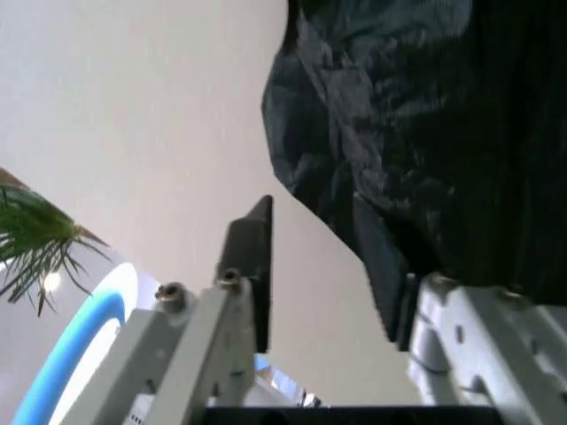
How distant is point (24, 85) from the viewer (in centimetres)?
46.8

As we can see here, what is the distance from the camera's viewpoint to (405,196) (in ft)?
0.631

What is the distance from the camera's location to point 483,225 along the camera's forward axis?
0.589 ft

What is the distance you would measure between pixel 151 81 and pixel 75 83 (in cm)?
16.0

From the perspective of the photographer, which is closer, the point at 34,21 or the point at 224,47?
the point at 224,47

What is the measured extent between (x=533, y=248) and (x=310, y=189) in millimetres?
150

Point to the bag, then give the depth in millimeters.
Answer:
(425,114), 164 millimeters

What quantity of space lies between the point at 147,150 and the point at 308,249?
0.251 meters

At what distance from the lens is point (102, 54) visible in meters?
0.352

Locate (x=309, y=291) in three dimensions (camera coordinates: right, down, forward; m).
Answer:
(0.040, 0.083, 0.412)

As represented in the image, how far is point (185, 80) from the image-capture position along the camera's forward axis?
310 millimetres

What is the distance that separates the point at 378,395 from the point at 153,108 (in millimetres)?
476

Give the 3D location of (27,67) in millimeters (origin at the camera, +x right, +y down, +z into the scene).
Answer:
(-386, -167, 437)

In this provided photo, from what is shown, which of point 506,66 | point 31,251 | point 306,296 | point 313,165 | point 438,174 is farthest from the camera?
point 31,251

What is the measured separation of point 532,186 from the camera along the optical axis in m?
0.168

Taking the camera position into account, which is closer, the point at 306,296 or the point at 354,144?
the point at 354,144

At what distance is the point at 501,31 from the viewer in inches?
5.47

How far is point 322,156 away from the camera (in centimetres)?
22.7
